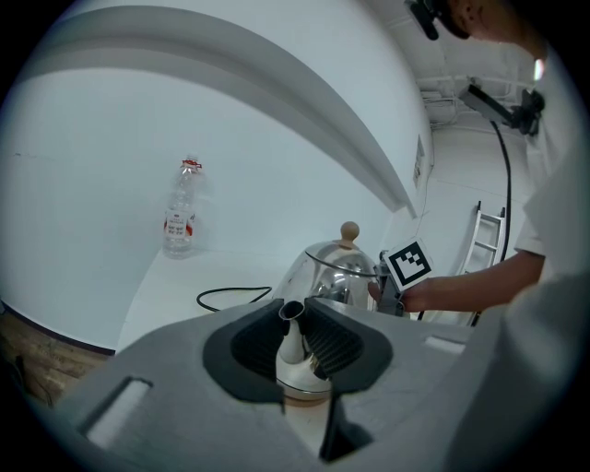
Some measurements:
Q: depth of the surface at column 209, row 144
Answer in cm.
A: Roughly 36.1 cm.
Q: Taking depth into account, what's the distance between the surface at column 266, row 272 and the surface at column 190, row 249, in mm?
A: Approximately 271 mm.
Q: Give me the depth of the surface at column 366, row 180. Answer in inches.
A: That's 33.9 in.
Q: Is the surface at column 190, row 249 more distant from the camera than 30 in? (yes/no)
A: no
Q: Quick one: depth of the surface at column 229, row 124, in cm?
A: About 36.8 cm.
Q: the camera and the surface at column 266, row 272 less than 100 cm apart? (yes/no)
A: yes
